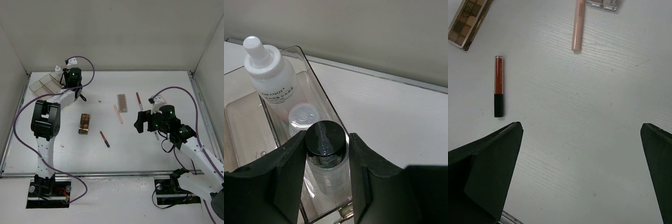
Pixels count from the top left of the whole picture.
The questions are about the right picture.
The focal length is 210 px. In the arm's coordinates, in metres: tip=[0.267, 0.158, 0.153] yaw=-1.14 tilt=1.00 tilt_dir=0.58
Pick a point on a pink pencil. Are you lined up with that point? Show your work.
Pink pencil: pixel (579, 13)
Where the gripper would land, going straight down: (606, 125)
Gap right in the image ≈ -0.037 m
Gap up in the image ≈ 0.172 m
Image right, in the arm's axes = (cos(yaw), sin(yaw)) = (cos(-1.14), sin(-1.14)) = (0.418, -0.909)
Image up, in the arm's axes = (-sin(yaw), cos(yaw)) = (0.909, 0.418)
Move = gap right · image right + gap up · image up = -0.037 · (0.418, -0.909) + 0.172 · (0.909, 0.418) = (0.141, 0.106) m
New position = tip + move = (0.267, 0.158) + (0.141, 0.106) = (0.408, 0.264) m
Length of the move = √(0.141² + 0.106²) = 0.176 m
Lined up (within 0.02 m)? 0.176 ≥ 0.02, so no
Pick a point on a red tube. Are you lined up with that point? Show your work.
Red tube: pixel (498, 85)
Where the gripper would land, going straight down: (606, 125)
Gap right in the image ≈ -0.174 m
Gap up in the image ≈ 0.066 m
Image right, in the arm's axes = (cos(yaw), sin(yaw)) = (cos(-1.14), sin(-1.14)) = (0.418, -0.909)
Image up, in the arm's axes = (-sin(yaw), cos(yaw)) = (0.909, 0.418)
Move = gap right · image right + gap up · image up = -0.174 · (0.418, -0.909) + 0.066 · (0.909, 0.418) = (-0.013, 0.186) m
New position = tip + move = (0.267, 0.158) + (-0.013, 0.186) = (0.254, 0.344) m
Length of the move = √((-0.013)² + 0.186²) = 0.186 m
Lined up (within 0.02 m)? 0.186 ≥ 0.02, so no
